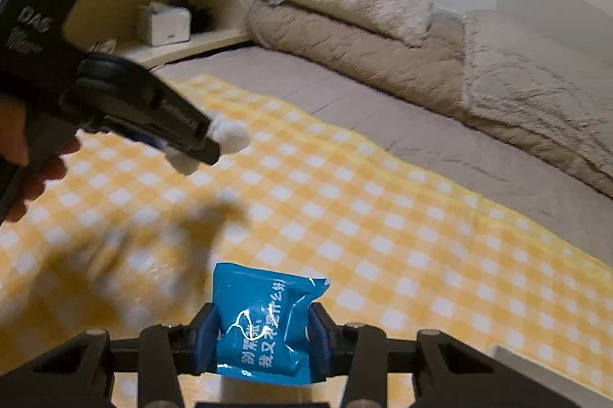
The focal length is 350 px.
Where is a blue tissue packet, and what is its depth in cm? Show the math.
Position in the image: (265, 328)
Endpoints: (255, 380), (272, 271)
Span in the image = √((272 − 255)² + (380 − 271)²) = 110 px
True span ≈ 4.3 cm
Depth = focal length × true span / span in the image = 350 × 4.3 / 110 = 13.7 cm
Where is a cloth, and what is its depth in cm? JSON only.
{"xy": [350, 228], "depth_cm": 34.0}
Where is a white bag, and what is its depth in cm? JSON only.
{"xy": [228, 132], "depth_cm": 20.0}
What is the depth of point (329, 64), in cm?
69.1
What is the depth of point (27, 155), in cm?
13.2
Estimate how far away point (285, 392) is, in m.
0.212
